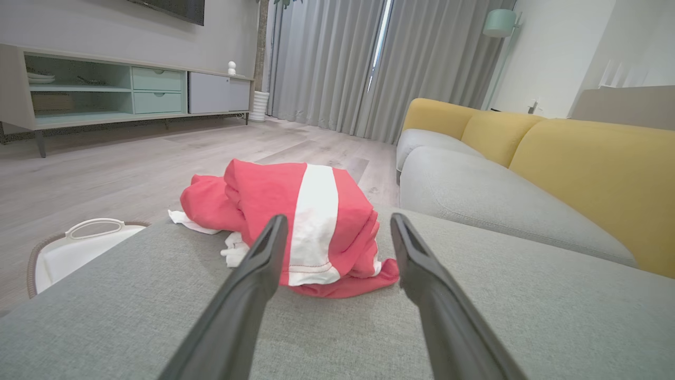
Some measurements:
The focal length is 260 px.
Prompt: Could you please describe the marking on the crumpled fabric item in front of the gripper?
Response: It has a broad white stripe running down it.

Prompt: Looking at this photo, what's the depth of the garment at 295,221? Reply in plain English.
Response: The range from the camera to the garment at 295,221 is 0.22 m.

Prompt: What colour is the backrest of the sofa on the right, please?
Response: Yellow

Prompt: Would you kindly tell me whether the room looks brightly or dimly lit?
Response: The room looks brightly lit.

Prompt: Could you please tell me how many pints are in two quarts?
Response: There are four pints in two quarts.

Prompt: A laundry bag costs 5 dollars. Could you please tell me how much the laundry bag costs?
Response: The laundry bag costs 5 dollars.

